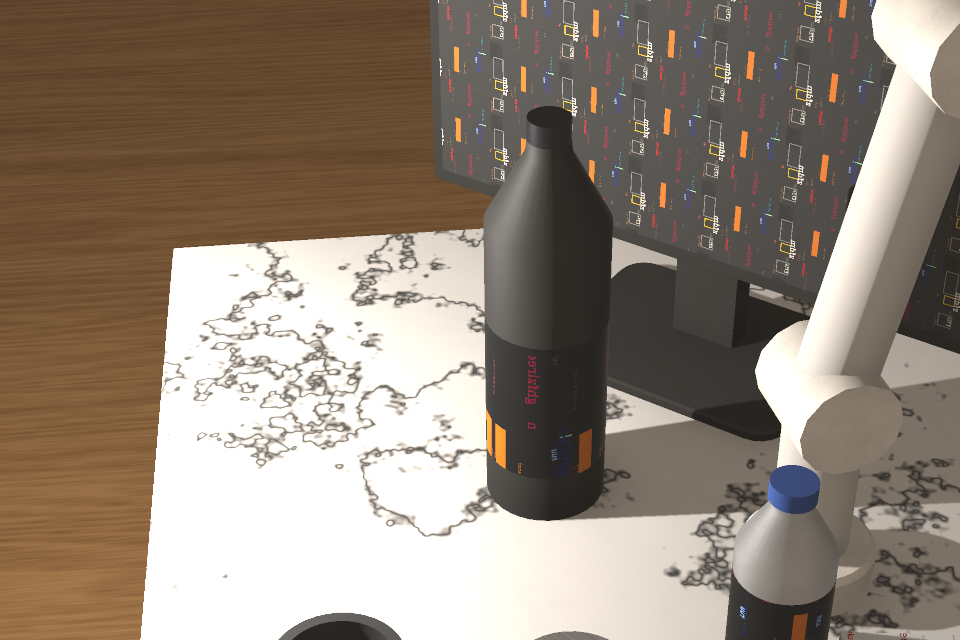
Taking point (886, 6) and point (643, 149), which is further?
point (643, 149)

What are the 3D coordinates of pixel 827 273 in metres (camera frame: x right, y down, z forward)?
(0.217, -0.029, 1.077)

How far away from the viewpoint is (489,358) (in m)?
1.218

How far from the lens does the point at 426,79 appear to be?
316.4 centimetres

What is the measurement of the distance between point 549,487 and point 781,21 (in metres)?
0.373

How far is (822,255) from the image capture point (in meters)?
1.314

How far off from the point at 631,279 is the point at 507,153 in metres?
0.164

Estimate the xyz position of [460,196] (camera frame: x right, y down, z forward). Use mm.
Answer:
(-32, -202, 2821)

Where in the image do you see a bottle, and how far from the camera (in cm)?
[547,328], 116.9 cm

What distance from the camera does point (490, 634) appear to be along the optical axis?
1.175 meters

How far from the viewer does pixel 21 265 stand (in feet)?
8.756

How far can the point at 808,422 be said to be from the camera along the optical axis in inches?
42.62

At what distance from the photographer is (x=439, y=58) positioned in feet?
4.722

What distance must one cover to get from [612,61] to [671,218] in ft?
0.447

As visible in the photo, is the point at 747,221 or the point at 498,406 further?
the point at 747,221

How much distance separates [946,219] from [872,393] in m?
0.213

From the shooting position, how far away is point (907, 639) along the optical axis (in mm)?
1129

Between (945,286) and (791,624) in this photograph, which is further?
(945,286)
